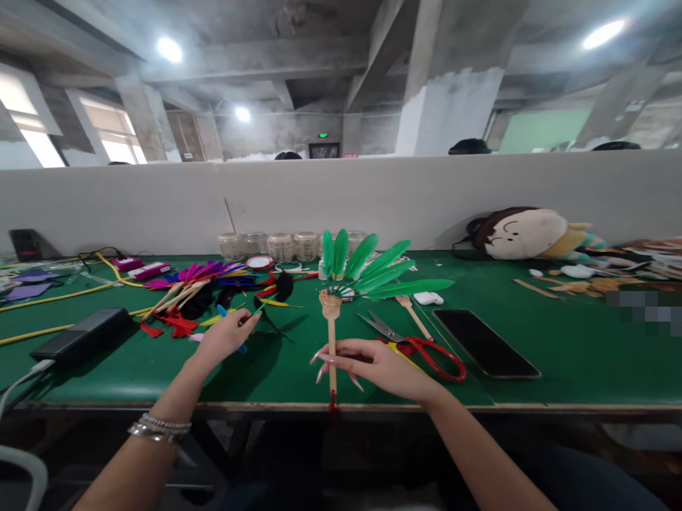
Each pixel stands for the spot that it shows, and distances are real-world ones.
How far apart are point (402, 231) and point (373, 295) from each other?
57.4cm

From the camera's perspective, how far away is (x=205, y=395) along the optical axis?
280 millimetres

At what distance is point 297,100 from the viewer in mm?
5006

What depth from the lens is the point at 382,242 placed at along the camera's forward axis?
0.801 meters

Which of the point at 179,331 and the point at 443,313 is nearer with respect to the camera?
the point at 179,331

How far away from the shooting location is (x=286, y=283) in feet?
1.884

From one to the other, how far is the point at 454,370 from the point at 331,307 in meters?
0.228

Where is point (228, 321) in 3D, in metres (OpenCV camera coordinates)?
(-0.185, 0.143, 0.342)

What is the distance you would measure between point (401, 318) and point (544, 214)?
1.919 ft

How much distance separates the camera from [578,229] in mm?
753

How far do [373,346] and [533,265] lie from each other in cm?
73.3

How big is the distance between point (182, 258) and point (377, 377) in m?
0.850

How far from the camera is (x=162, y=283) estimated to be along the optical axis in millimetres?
553

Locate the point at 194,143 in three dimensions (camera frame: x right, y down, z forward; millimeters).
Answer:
(-4230, -4296, 5855)

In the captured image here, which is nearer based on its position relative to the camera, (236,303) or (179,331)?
(179,331)

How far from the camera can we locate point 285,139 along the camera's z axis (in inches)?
254.56

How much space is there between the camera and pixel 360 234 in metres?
0.744

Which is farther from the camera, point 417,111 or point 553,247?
point 417,111

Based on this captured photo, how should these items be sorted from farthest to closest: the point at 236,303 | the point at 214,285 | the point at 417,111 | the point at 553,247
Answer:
the point at 417,111, the point at 553,247, the point at 214,285, the point at 236,303

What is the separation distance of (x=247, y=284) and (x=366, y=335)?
347 mm

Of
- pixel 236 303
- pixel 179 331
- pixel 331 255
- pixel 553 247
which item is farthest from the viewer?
pixel 553 247

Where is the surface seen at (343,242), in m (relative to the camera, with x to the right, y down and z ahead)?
(0.001, -0.022, 0.299)

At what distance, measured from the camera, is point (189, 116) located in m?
5.084
